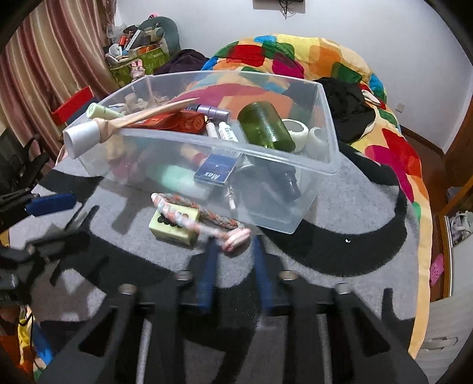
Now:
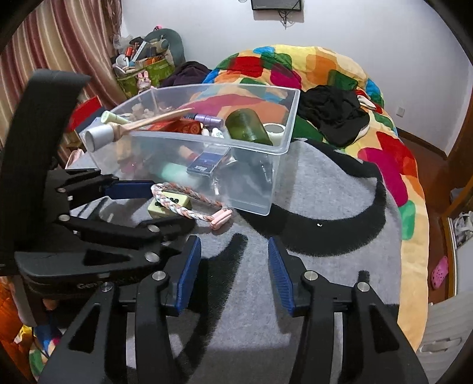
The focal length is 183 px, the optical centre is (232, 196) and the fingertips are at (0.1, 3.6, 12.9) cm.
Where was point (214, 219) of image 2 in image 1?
[229, 238]
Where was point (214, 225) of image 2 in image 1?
[229, 245]
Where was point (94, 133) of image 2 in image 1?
[76, 134]
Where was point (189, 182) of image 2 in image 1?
[197, 192]
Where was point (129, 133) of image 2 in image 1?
[119, 132]
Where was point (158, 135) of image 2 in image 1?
[154, 135]
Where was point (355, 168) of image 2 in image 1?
[376, 174]
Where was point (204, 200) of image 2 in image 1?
[214, 217]
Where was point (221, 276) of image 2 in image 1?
[247, 308]
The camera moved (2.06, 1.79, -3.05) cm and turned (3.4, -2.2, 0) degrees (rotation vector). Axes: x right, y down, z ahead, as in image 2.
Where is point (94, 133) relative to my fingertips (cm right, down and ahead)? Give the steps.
In image 1: (76, 134)
Lens distortion: too large to triangulate
Depth ≈ 11.4 cm
Right of the camera ≈ -11.5 cm
Down from the camera ≈ -5.3 cm
From the fingertips = (right, down, depth) − fingertips = (-11.5, -5.3, 11.4) − (0.1, 3.6, 12.9) = (-11.6, -8.9, -1.5) cm
Between the fingers? no
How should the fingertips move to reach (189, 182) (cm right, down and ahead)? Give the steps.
In image 1: (197, 192)
Lens distortion: small
Without the rotation = (197, 192) rotated by (-3.4, 2.2, 0) degrees = (204, 203)
Disparity in y = 203 − 182 = 21 px
Pixels from centre = 203 − 196 = 7 px
Depth = (focal length × move down − pixels from centre × move ahead) / disparity = (183 × 1.79 − 7 × (-3.05)) / 21 = (327.57 − (-21.35)) / 21 = 348.92 / 21 = 16.6 cm
Right of the camera = (x − centre x) × depth / focal length = (189 − 232) × 16.6 / 183 = -3.9 cm
Down from the camera = (y − centre y) × depth / focal length = (182 − 196) × 16.6 / 183 = -1.3 cm
From the fingertips = (right, down, depth) − fingertips = (-3.9, -1.3, 16.6) − (0.1, 3.6, 12.9) = (-4.0, -4.9, 3.7) cm
Between the fingers? no
